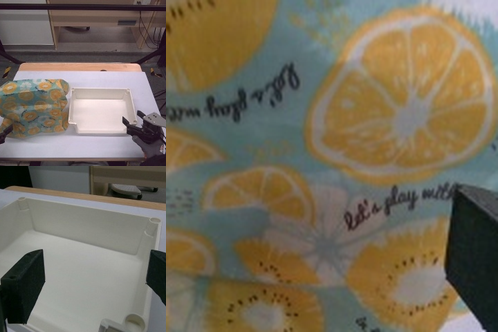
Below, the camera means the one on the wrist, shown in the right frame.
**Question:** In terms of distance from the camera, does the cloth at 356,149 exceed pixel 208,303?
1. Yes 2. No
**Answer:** 2

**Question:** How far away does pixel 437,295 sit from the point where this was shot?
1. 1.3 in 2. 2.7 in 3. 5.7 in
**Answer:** 3

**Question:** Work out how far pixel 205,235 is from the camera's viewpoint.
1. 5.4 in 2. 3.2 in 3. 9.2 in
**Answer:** 1

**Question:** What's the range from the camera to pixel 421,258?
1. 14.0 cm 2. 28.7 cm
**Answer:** 1

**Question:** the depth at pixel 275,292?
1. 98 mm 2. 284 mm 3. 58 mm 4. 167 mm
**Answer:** 4

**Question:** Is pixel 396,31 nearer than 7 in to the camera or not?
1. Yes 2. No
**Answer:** 1

